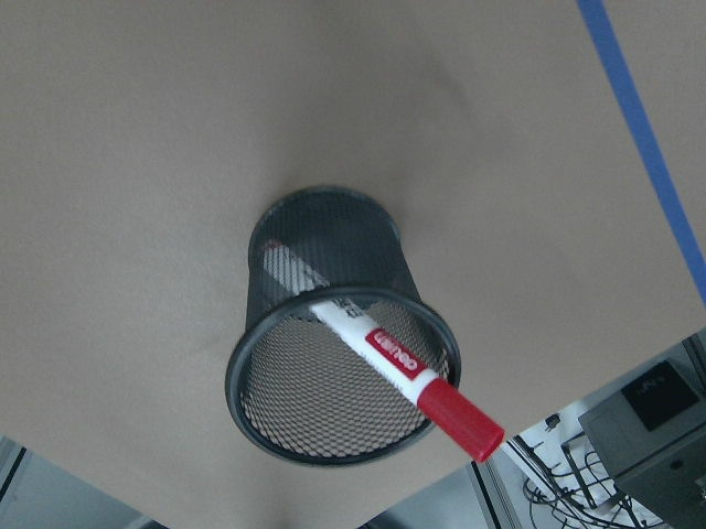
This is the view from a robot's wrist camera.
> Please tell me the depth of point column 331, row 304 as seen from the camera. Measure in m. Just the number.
0.227
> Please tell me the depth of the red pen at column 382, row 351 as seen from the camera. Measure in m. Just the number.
0.212
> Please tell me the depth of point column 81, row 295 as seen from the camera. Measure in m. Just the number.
0.281
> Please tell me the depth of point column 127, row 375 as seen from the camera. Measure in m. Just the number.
0.314
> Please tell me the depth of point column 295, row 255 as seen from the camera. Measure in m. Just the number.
0.213
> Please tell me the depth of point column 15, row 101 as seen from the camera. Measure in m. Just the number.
0.222
